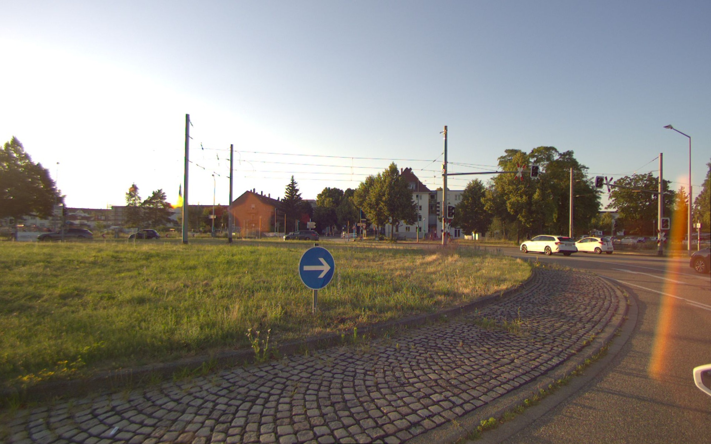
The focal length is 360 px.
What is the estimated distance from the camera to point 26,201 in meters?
54.9

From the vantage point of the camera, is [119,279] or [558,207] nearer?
[119,279]

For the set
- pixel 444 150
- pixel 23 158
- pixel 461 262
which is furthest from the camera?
pixel 23 158

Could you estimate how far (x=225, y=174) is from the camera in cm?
3229

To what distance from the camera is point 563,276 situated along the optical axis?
10.8 m

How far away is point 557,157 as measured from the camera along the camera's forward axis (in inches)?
2031

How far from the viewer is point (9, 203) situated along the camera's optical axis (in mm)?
55464

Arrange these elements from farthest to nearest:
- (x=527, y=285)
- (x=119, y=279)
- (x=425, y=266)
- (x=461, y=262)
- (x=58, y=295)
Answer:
(x=461, y=262) → (x=425, y=266) → (x=527, y=285) → (x=119, y=279) → (x=58, y=295)

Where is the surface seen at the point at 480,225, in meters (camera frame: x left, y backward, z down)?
(-20.14, -59.90, 0.11)

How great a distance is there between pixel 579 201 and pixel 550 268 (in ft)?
166

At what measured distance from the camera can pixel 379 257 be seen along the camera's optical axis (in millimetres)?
14703

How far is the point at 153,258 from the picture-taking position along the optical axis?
11.2 m

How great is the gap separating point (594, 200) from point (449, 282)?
62.8 m

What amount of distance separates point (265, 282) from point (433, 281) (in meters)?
3.74

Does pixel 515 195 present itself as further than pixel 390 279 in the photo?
Yes

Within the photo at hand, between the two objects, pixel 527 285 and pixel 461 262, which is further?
pixel 461 262

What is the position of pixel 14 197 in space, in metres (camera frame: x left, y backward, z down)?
(51.48, -54.58, -3.95)

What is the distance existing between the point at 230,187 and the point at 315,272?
30.4 meters

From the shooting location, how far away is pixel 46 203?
190ft

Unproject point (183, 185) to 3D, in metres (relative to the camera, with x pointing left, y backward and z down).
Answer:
(11.62, -24.31, -2.52)

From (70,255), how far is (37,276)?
4193 millimetres

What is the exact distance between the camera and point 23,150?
56847 millimetres

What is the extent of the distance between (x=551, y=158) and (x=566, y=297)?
48.8m
